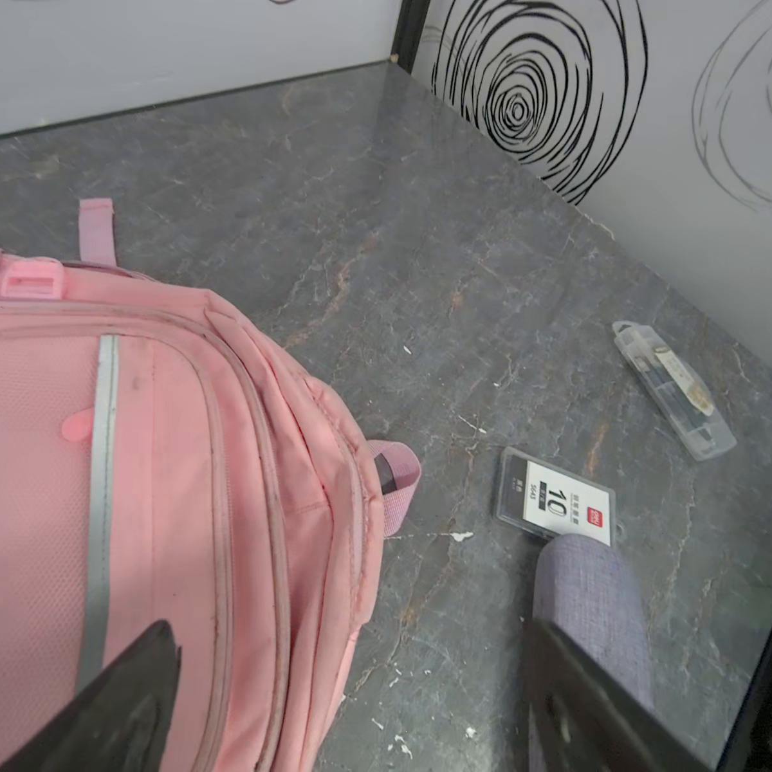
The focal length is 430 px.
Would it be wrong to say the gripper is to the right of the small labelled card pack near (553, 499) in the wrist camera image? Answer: yes
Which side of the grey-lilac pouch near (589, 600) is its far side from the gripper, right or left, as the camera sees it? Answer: right
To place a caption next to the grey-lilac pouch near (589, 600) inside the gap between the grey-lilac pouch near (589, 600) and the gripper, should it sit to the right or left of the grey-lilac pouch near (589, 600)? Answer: left
